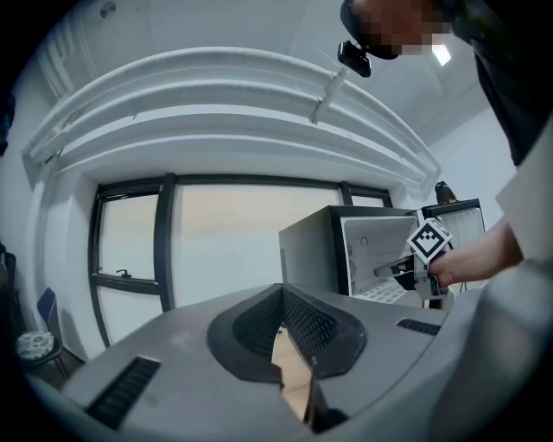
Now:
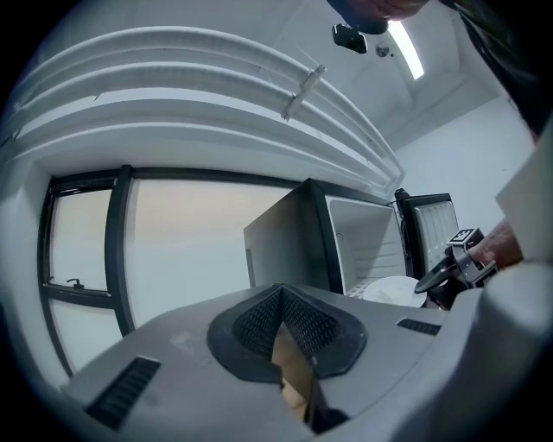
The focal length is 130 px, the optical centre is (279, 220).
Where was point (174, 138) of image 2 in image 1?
[213, 149]
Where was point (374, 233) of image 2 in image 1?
[397, 240]
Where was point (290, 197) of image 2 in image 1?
[317, 213]
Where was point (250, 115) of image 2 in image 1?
[280, 122]
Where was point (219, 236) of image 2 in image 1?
[256, 235]
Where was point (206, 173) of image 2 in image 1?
[243, 178]
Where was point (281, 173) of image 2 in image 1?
[312, 175]
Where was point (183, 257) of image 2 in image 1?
[224, 252]
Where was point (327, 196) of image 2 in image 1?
[342, 217]
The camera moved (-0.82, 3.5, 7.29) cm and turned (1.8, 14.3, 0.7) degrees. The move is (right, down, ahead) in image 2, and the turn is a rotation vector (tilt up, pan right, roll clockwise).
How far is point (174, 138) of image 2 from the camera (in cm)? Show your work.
Match in image 1: (213, 149)
Lens distortion: too large to triangulate
Depth ≈ 56.9 cm
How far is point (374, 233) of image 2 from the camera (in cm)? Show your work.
Match in image 1: (397, 240)
Lens distortion: too large to triangulate
Depth ≈ 40.8 cm
